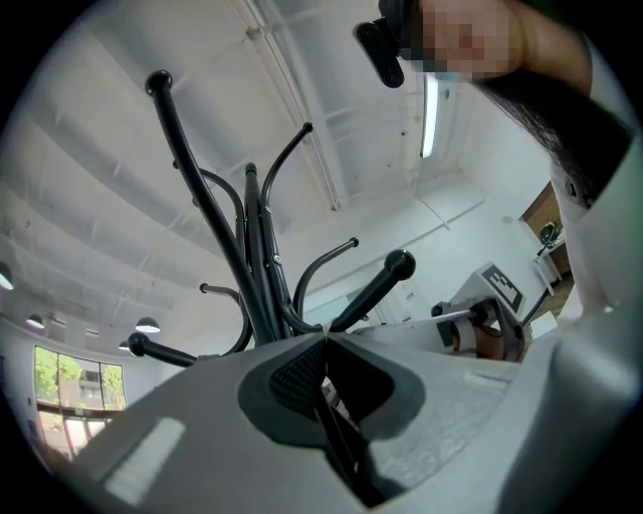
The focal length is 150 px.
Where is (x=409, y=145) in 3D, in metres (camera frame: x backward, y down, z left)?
(-1.980, -1.892, -1.443)

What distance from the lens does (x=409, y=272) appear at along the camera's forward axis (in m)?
0.097

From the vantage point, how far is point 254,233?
17.8 centimetres

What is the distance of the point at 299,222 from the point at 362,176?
148.6 centimetres

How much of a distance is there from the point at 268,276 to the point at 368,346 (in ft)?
0.371

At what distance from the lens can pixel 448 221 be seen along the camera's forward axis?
2097mm

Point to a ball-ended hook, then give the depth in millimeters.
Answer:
[400, 263], 99 millimeters

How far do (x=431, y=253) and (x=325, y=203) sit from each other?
6.561ft

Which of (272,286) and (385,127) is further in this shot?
(385,127)

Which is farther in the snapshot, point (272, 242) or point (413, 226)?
point (413, 226)

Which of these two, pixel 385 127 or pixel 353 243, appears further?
pixel 385 127

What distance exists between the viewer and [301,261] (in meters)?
2.664

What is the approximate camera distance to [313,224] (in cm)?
291.8

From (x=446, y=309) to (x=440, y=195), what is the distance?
3.265 meters

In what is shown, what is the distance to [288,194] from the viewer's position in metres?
2.389

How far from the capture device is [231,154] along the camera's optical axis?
5.085ft

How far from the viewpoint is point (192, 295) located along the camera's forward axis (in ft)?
10.407

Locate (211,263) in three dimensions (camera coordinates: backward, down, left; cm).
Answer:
(-300.5, 13.3, 255.2)
